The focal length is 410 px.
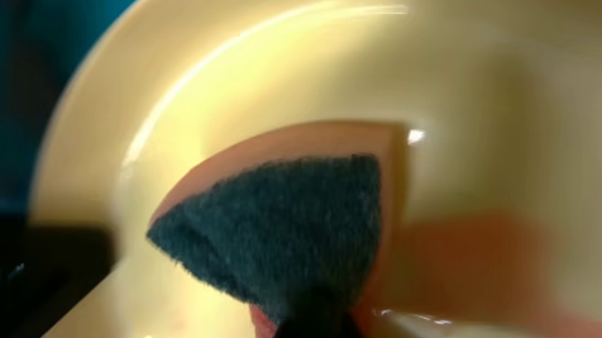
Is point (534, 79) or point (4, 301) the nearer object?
point (534, 79)

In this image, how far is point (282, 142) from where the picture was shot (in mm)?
97

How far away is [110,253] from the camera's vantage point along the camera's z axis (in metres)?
0.13

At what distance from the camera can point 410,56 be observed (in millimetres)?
91

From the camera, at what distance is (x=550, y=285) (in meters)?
0.09

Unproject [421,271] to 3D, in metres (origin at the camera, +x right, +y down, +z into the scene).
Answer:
(0.029, 0.024, 0.095)

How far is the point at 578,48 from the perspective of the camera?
81mm

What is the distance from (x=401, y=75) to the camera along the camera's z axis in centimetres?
9.3

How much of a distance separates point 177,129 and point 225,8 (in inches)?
1.32

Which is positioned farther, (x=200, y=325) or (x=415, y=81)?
(x=200, y=325)

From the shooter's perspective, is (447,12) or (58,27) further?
(58,27)

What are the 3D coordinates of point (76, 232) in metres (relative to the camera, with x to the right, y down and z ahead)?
(-0.065, 0.018, 0.120)

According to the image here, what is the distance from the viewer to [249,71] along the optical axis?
100 mm

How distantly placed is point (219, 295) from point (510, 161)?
0.09m

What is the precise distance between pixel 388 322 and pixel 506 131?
5.2cm

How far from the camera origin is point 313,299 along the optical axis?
8.3 cm
